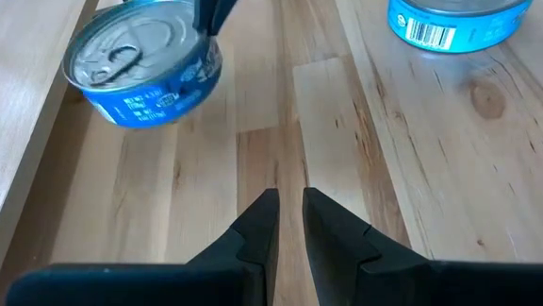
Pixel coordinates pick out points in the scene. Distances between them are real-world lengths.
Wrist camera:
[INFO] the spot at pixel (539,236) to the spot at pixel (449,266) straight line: 148 mm
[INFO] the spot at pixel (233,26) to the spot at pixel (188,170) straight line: 139 mm
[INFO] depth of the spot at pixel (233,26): 264 mm
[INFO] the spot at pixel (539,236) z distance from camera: 141 mm
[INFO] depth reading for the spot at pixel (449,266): 36 mm
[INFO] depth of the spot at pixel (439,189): 160 mm
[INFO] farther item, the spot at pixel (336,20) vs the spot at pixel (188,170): The spot at pixel (336,20)
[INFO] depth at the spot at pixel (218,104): 223 mm
